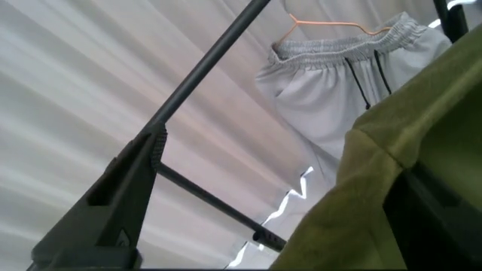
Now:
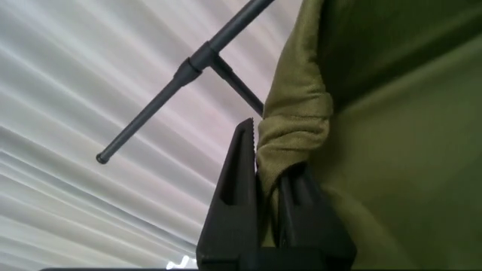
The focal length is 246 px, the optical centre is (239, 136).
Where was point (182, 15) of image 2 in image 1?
[99, 108]
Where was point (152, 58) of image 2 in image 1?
[69, 154]
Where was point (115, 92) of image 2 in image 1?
[25, 199]
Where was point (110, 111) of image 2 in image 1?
[18, 224]
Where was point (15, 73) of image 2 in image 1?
out of view
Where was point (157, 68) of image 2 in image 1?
[76, 164]
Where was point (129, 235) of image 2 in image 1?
out of view
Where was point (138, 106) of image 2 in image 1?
[56, 209]
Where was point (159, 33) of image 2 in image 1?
[75, 129]
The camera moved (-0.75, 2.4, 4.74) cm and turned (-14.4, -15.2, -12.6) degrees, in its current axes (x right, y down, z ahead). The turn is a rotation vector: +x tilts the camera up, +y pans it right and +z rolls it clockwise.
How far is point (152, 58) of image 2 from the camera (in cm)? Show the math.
Match in image 1: (69, 154)
Lens distortion: small
With the camera's turn undone = (69, 154) rotated by (14.4, 15.2, 12.6) degrees = (155, 66)
Parallax in y = 66 - 58 = 8 px, too small to triangulate
Estimated depth ~ 101.0 cm
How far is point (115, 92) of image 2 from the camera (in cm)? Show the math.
Match in image 1: (25, 199)
Lens distortion: small
With the camera's turn undone = (25, 199) rotated by (14.4, 15.2, 12.6) degrees = (120, 98)
Parallax in y = 98 - 92 = 6 px, too small to triangulate
Estimated depth ~ 108.0 cm
